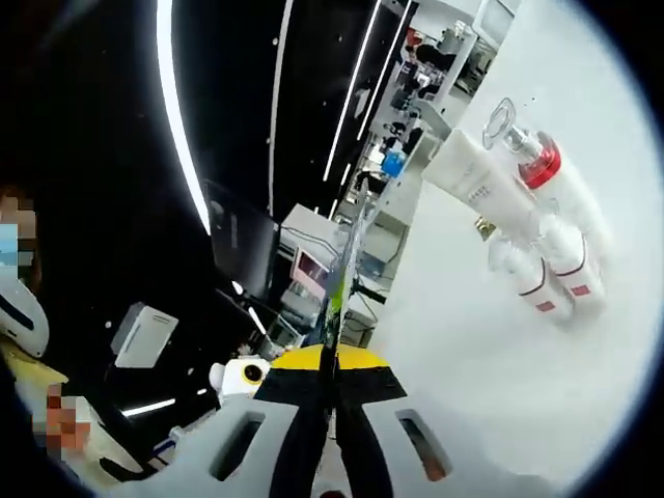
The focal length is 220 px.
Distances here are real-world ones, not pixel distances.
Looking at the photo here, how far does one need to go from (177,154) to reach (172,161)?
296 mm

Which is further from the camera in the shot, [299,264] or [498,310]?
[299,264]

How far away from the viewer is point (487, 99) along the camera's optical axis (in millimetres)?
476

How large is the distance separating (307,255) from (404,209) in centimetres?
238.4

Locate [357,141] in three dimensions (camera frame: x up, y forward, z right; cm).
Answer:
(290.0, 535.4, 76.1)

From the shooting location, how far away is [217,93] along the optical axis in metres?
1.715

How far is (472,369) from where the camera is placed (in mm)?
202

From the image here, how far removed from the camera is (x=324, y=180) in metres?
5.420

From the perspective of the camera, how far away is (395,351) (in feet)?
1.464

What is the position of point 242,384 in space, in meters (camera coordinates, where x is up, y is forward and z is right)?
(-0.150, 0.199, -0.097)

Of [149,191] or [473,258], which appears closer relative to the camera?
[473,258]

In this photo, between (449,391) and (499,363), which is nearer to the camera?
(499,363)

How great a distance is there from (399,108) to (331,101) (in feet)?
5.322

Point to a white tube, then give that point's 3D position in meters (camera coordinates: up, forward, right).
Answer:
[479,187], at (0.048, 0.134, 0.115)

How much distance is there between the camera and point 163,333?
224.4 centimetres

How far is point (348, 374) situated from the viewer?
8.1 cm

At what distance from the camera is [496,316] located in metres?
0.213

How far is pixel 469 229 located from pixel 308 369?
17.41 inches

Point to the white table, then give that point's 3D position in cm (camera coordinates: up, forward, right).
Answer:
(488, 374), at (-14.3, 17.3, 18.3)
